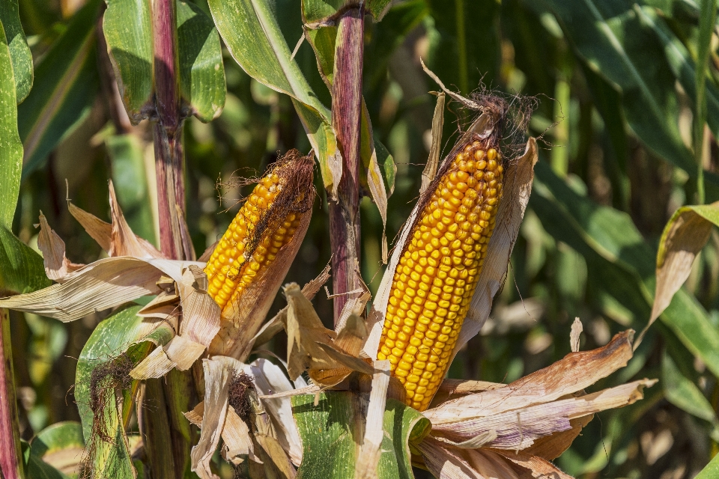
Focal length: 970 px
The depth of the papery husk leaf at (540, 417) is 0.562 m.
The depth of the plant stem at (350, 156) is 0.574 m.
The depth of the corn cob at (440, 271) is 0.555 m.
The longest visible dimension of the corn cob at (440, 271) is 0.156 m.
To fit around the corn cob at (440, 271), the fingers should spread 0.047 m.
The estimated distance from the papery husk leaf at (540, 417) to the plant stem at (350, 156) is 0.189 m.
